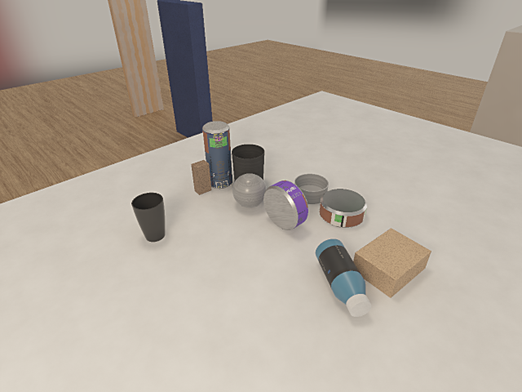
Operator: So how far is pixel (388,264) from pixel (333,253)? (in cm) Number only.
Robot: 8
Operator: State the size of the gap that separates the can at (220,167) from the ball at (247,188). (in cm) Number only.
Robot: 4
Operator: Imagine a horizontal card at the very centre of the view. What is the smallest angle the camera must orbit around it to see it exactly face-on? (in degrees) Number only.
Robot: 56
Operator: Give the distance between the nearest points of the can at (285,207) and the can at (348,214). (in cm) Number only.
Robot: 4
